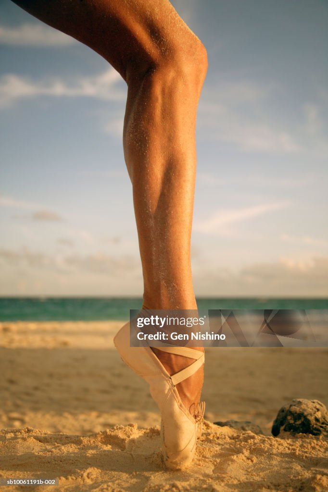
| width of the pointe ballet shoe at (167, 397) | 8.0 cm |
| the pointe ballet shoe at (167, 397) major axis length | 19.8 cm |
